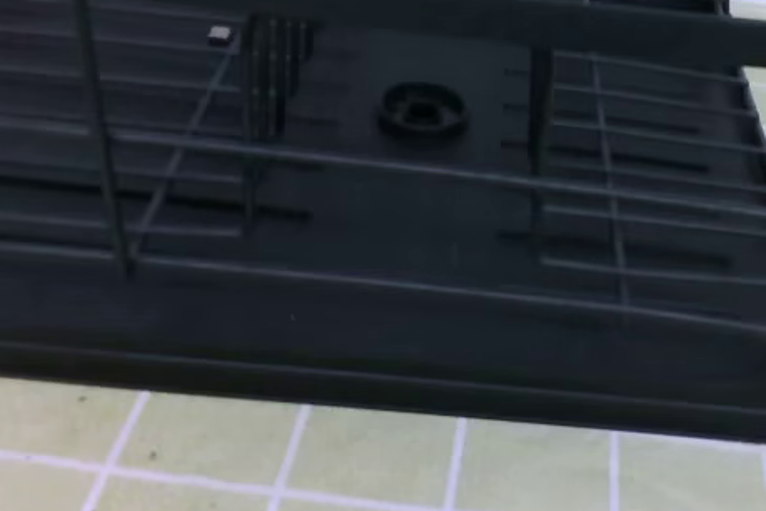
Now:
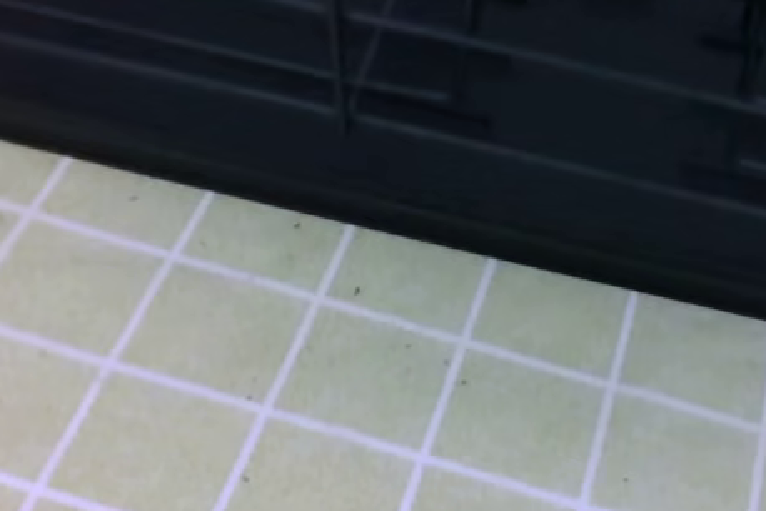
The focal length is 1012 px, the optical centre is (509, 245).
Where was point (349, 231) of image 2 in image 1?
[143, 397]
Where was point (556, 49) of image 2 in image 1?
[356, 203]
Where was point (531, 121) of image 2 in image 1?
[335, 264]
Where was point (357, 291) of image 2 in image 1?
[153, 456]
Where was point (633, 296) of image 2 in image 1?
[461, 423]
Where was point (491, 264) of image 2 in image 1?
[305, 411]
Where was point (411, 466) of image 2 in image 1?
out of view
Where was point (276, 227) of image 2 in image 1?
[57, 403]
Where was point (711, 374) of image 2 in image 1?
[551, 488]
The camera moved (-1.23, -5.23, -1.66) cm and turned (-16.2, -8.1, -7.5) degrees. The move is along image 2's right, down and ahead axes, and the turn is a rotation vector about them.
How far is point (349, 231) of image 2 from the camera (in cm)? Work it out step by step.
Same point in image 1: (143, 397)
Lens distortion: small
With the camera's turn undone = (143, 397) rotated by (16.2, 8.1, 7.5) degrees = (300, 71)
Shift in y = 71 - 231 = -160 px
Pixels from centre = 71 - 245 = -174 px
Depth = (focal length * move down - pixels from centre * move ahead) / shift = (1012 * (-5.23) - (-174) * (-1.66)) / (-160) = (-5292.76 - 288.84) / (-160) = -5581.6 / (-160) = 34.9 cm
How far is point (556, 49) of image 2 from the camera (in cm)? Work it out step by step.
Same point in image 1: (356, 203)
Lens distortion: small
With the camera's turn undone = (356, 203) rotated by (16.2, 8.1, 7.5) degrees = (523, -104)
Shift in y = -104 - 49 = -153 px
Pixels from centre = -104 - 245 = -349 px
Depth = (focal length * move down - pixels from centre * move ahead) / shift = (1012 * (-5.23) - (-349) * (-1.66)) / (-153) = (-5292.76 - 579.34) / (-153) = -5872.1 / (-153) = 38.4 cm
